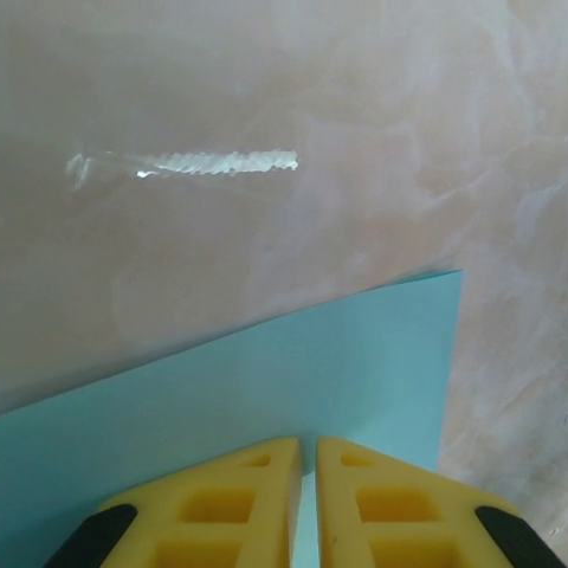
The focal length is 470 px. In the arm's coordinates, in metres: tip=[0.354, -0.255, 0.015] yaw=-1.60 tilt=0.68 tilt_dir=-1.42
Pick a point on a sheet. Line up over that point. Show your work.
Sheet: at (284, 380)
Where the gripper would land: (303, 456)
Error right in the image ≈ -0.005 m
Error up in the image ≈ 0.019 m
Image right, in the arm's axes = (cos(yaw), sin(yaw)) = (cos(-1.60), sin(-1.60)) = (-0.029, -1.000)
Image up, in the arm's axes = (-sin(yaw), cos(yaw)) = (1.000, -0.029)
Move = error right · image right + error up · image up = -0.005 · (-0.029, -1.000) + 0.019 · (1.000, -0.029) = (0.019, 0.004) m
New position = tip + move = (0.354, -0.255) + (0.019, 0.004) = (0.373, -0.251) m
Length of the move = √(0.019² + 0.004²) = 0.019 m
Lined up before moving (within 0.02 m)? 0.019 < 0.02, so yes
